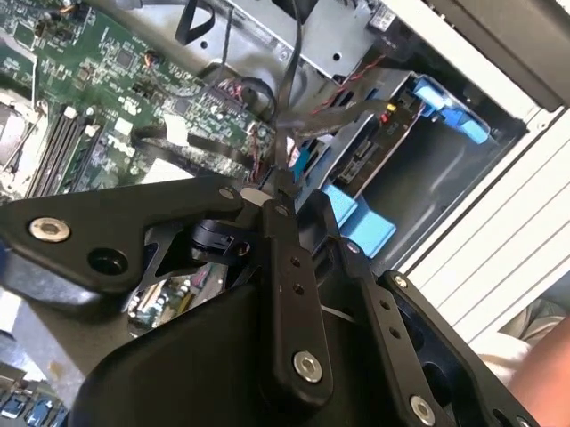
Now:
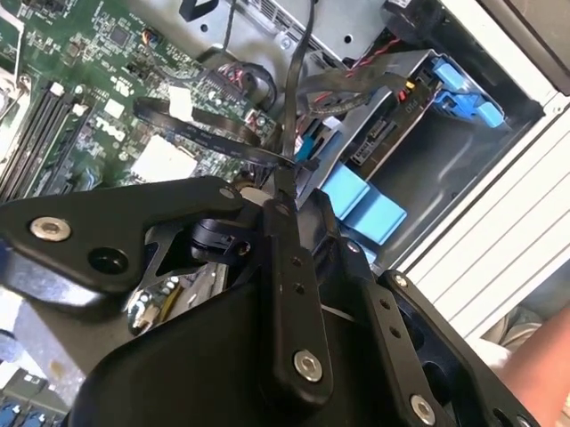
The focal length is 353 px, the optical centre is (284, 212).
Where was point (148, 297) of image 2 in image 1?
[164, 300]
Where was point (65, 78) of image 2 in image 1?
[78, 100]
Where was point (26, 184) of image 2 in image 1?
hidden
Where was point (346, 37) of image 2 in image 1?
[335, 55]
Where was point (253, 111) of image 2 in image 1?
[254, 123]
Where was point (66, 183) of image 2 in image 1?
hidden
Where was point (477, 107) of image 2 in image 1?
[461, 125]
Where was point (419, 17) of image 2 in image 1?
[399, 40]
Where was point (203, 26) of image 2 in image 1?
[203, 43]
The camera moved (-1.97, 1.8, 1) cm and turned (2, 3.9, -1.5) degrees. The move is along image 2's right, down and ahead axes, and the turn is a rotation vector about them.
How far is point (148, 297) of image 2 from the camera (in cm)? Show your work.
Match in image 1: (164, 300)
Lens distortion: small
Corrected for the turn = (164, 300) rotated by (-2, -3.9, 1.5) degrees = (133, 312)
Shift in x = 133 - 148 = -15 px
Pixels from centre = 133 - 284 = -151 px
Depth = (focal length * move right - pixels from centre * move ahead) / shift = (353 * (-1.97) - (-151) * 1) / (-15) = (-695.41 - (-151)) / (-15) = -544.41 / (-15) = 36.3 cm
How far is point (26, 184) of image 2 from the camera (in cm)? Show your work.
Match in image 1: hidden, so can't triangulate
Estimated depth ~ 30.1 cm
